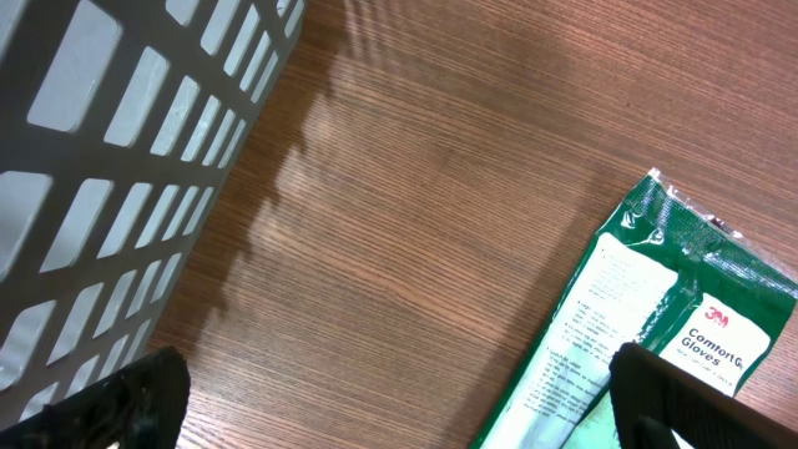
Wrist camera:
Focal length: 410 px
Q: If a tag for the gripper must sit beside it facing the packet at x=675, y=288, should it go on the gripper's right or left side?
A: right
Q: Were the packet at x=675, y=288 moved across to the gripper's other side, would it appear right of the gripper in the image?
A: no
